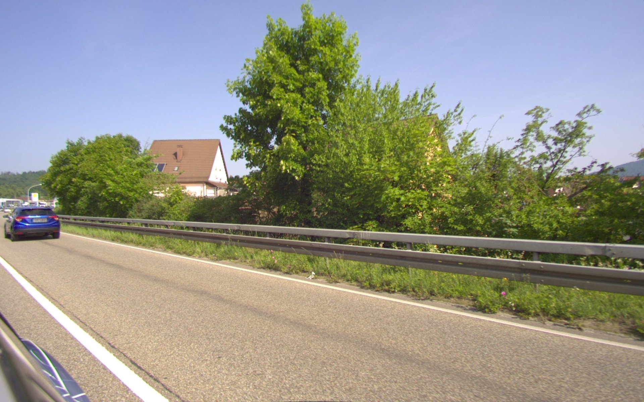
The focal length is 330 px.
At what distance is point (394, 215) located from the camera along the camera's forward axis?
28.1 feet

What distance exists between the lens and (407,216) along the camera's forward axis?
8.26 meters

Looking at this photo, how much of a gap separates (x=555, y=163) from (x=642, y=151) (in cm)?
150

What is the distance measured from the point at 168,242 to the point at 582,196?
1208 centimetres

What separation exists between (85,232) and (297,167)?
1528cm

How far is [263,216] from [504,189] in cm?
928

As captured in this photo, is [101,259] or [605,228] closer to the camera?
[605,228]

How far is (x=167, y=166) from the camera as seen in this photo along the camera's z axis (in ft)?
149

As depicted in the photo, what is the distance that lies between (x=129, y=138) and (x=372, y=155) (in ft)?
154

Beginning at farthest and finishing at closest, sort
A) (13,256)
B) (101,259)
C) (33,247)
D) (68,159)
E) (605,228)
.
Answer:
(68,159)
(33,247)
(13,256)
(101,259)
(605,228)

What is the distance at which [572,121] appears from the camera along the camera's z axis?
7595 mm

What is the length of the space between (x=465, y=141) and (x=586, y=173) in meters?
2.85

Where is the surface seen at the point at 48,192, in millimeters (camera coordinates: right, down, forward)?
(-23076, -630, 28771)

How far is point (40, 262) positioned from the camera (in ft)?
29.5

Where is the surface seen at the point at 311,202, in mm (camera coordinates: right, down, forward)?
(-187, 96, 12061)

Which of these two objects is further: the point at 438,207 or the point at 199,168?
the point at 199,168

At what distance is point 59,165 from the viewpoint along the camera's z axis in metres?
27.6

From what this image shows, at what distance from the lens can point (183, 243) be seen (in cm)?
1091

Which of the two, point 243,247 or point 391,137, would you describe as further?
point 243,247

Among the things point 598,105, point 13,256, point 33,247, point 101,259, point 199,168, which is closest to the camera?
point 598,105

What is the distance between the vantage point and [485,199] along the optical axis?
803cm

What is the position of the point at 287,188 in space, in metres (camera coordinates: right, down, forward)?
(-1.00, -0.38, 11.34)

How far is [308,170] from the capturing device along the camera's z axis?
9752 mm
